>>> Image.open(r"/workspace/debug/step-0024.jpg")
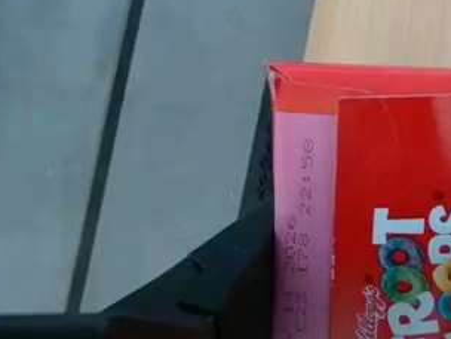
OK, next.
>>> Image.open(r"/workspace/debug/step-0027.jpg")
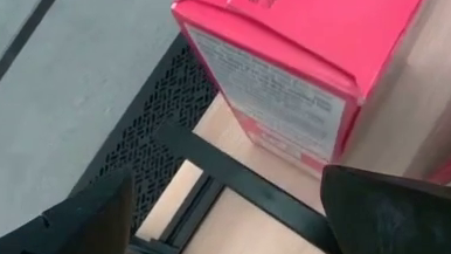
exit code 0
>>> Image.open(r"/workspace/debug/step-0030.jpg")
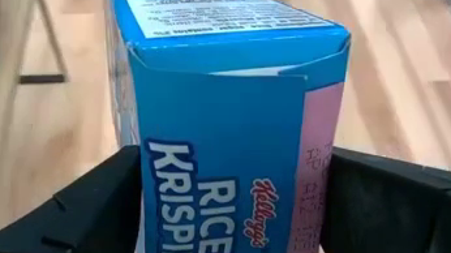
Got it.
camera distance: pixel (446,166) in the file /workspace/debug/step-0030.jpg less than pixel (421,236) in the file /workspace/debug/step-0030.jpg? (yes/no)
No
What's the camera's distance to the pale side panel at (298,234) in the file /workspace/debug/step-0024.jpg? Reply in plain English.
The depth is 0.09 meters.
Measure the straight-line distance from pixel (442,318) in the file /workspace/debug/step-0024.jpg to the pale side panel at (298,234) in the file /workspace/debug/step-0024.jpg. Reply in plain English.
Roughly 0.03 meters in a straight line.
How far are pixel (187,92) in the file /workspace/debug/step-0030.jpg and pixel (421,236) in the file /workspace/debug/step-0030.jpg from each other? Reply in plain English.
Best guess: 0.04 meters.
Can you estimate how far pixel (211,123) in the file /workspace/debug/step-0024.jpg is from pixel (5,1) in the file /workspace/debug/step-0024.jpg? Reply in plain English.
It comes to 1.38 meters.
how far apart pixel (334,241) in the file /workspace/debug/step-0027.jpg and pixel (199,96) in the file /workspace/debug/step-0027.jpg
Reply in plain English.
Roughly 0.56 meters in a straight line.
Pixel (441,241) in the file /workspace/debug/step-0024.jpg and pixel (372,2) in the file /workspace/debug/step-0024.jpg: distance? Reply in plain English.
Roughly 0.18 meters in a straight line.
